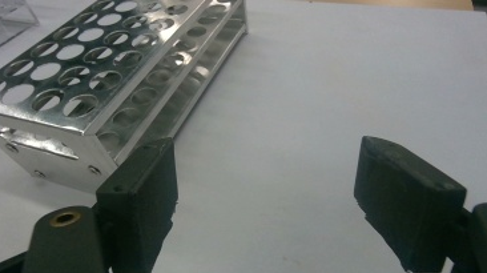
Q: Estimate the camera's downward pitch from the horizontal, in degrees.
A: 46°
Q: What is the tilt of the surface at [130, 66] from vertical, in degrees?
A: 87°
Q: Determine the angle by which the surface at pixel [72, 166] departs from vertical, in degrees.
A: 1°
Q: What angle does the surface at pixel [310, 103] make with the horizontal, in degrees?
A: 0°
